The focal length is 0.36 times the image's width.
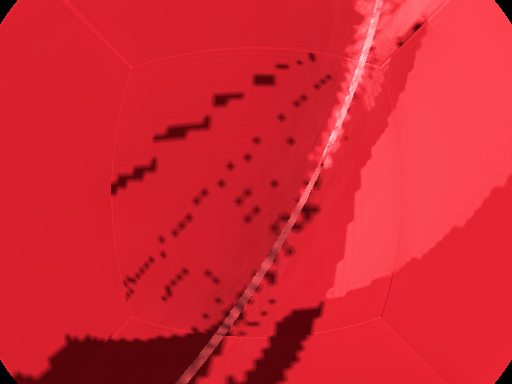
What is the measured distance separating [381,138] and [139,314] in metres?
0.193

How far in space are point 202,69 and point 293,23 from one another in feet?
0.318

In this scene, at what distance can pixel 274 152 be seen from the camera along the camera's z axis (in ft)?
0.719

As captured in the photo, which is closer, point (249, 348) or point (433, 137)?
point (433, 137)

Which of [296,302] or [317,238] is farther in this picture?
[317,238]

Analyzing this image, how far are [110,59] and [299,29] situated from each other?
0.482 ft

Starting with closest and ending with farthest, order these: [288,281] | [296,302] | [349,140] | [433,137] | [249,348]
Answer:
[433,137]
[296,302]
[249,348]
[288,281]
[349,140]

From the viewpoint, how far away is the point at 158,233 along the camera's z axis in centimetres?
9.0

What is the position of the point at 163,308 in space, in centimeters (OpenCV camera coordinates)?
(-8.6, 10.9, 13.3)

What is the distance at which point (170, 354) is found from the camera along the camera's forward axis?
0.782 ft

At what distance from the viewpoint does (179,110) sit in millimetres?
65

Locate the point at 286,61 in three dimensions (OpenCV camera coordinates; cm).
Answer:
(2.5, -10.6, 12.2)

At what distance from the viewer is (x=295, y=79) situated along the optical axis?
6.27 inches

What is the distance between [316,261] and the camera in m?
0.092

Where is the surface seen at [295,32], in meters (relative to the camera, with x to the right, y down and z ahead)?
(0.031, -0.127, 0.106)

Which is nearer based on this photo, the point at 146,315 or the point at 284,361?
the point at 284,361

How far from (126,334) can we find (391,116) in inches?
8.80

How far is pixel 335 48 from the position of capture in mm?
248

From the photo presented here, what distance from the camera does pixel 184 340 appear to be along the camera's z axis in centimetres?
28.7

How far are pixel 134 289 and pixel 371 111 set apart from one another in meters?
0.226

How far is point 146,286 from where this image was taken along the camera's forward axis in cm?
9.6

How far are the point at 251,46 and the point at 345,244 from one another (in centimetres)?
10.6

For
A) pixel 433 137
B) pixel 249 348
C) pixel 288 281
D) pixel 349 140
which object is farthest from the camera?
pixel 349 140
